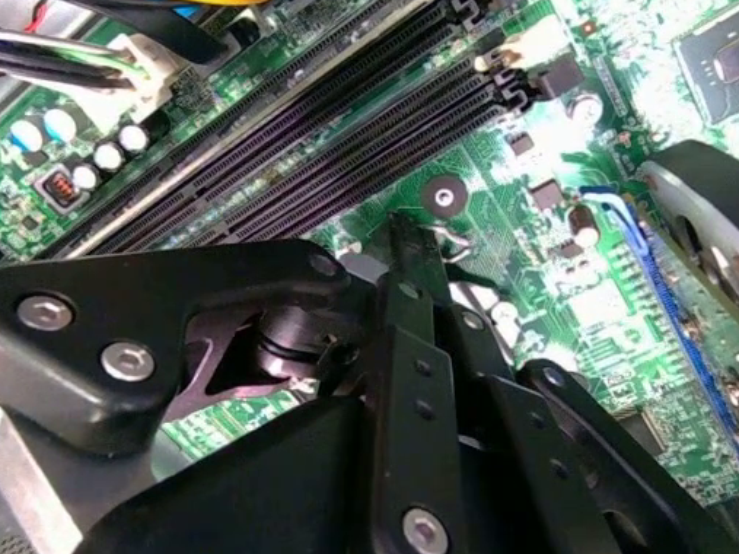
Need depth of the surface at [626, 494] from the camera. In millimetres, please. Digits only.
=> 98
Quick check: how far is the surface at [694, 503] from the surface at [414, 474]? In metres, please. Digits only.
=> 0.058
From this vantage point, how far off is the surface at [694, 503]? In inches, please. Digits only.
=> 3.8
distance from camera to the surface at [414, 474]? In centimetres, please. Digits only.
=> 7.0
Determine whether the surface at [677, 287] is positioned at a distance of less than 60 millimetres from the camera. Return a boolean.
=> False
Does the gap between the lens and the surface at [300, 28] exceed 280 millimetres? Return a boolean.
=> False
